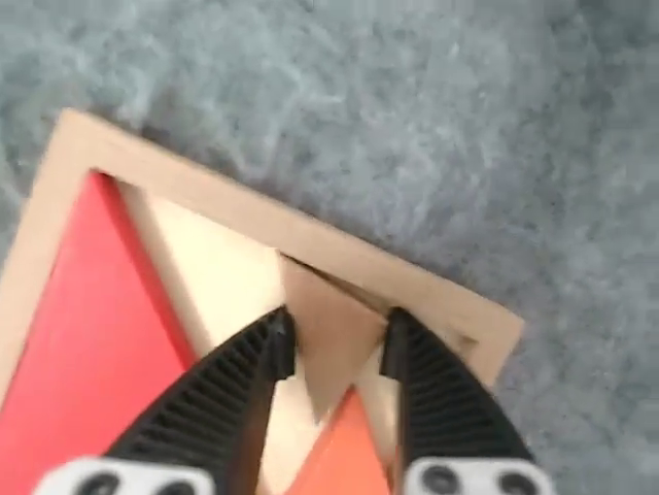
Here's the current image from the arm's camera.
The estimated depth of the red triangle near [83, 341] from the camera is eleven centimetres.
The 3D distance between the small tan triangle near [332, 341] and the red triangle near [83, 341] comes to six centimetres.
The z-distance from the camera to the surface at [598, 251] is thirteen centimetres.
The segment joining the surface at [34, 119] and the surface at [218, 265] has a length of five centimetres.
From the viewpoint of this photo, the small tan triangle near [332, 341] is twelve centimetres away.
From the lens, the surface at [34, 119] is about eleven centimetres away.
